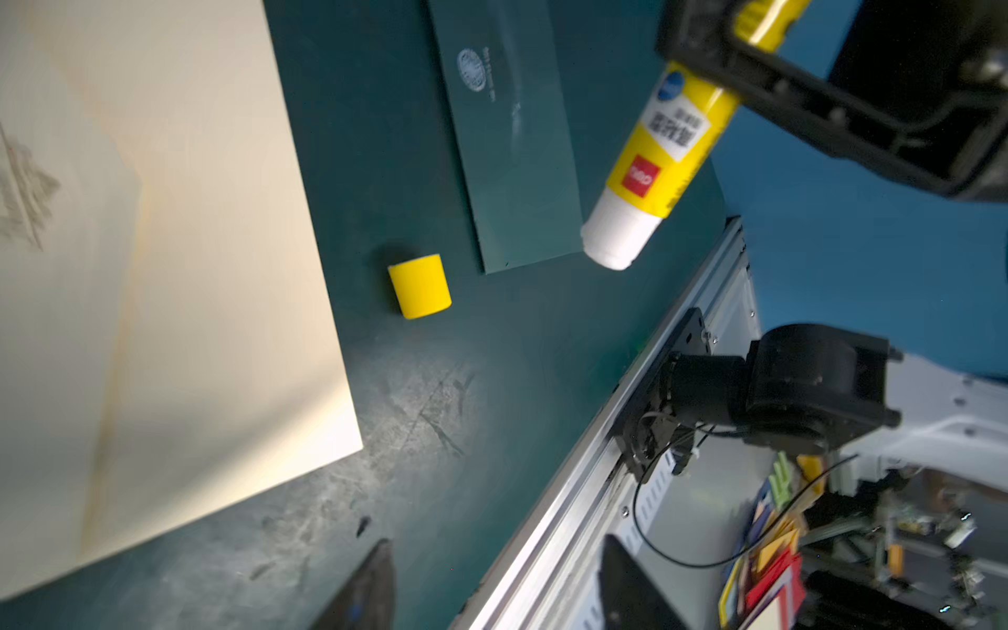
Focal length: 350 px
> I'm about to grab the yellow cap at x=418, y=276. How wide is it? I need it in centimeters.
2.4
> Depth reading at the yellow cap at x=418, y=276? I need it in centimeters.
16.7
> distance the yellow glue stick at x=691, y=108 and the yellow cap at x=418, y=276
I need it in centimeters.
12.0
> How far does the camera sit from the yellow glue stick at x=691, y=108? I need it in centimeters.
10.4
